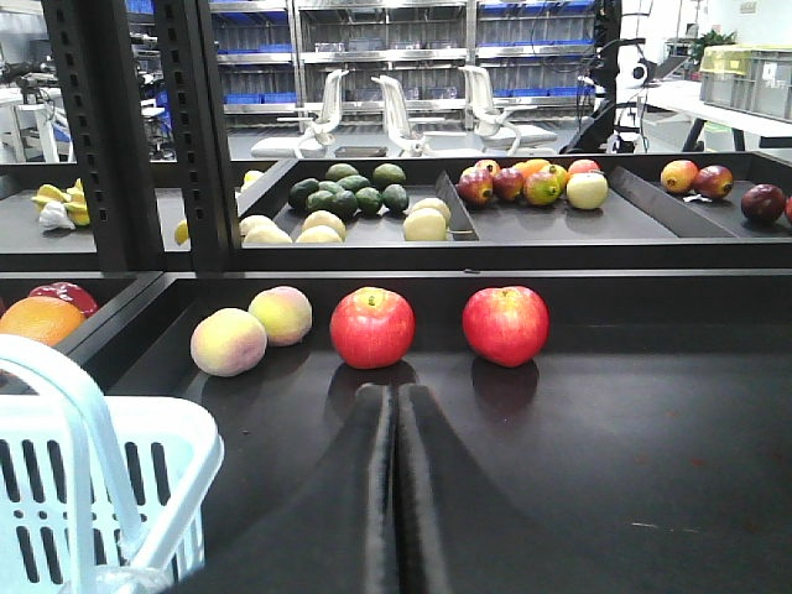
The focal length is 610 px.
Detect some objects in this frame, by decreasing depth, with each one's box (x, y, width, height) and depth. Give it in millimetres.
red apple: [474, 158, 27, 18], 1438 mm
red apple: [567, 158, 34, 20], 1421 mm
orange fruit: [512, 158, 39, 21], 1401 mm
red apple: [661, 160, 38, 34], 1371 mm
red apple: [493, 167, 32, 35], 1350 mm
red apple: [457, 168, 36, 40], 1316 mm
red apple: [693, 165, 41, 34], 1305 mm
red apple: [740, 183, 47, 41], 1134 mm
red apple: [28, 281, 71, 37], 800 mm
orange fruit: [0, 296, 85, 50], 691 mm
red apple: [330, 287, 86, 82], 671 mm
red apple: [462, 286, 87, 82], 671 mm
white plastic basket: [0, 335, 223, 259], 292 mm

